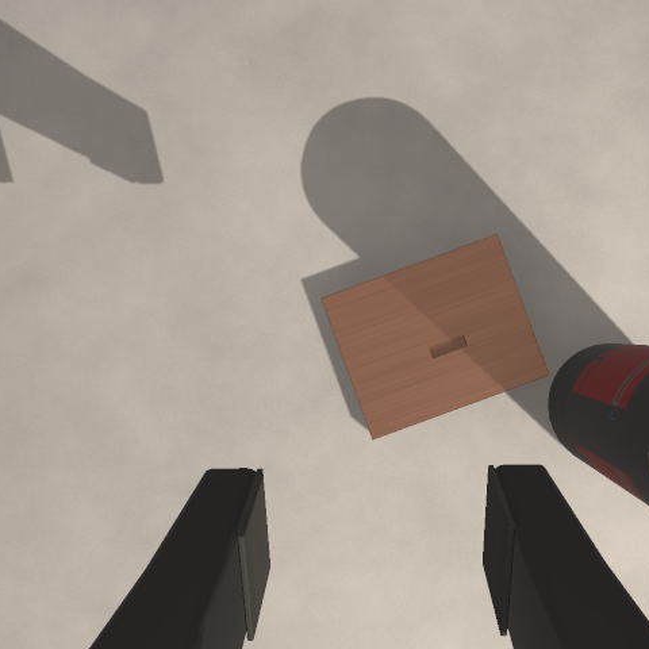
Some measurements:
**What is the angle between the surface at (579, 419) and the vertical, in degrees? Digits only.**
0

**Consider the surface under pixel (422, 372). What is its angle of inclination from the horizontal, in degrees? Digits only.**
0

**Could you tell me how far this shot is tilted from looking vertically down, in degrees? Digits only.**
6

